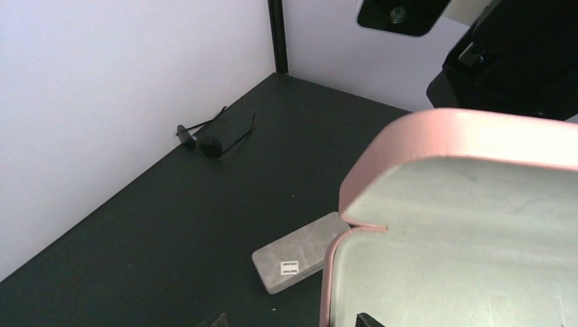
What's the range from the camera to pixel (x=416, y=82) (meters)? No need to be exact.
About 0.72 m from the camera.
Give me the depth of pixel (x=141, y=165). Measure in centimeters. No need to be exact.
It's roughly 65 cm from the lens.
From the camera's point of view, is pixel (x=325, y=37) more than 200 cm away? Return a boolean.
false
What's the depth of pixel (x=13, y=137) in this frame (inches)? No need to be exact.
The depth is 18 in.
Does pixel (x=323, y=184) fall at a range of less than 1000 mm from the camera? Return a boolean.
true
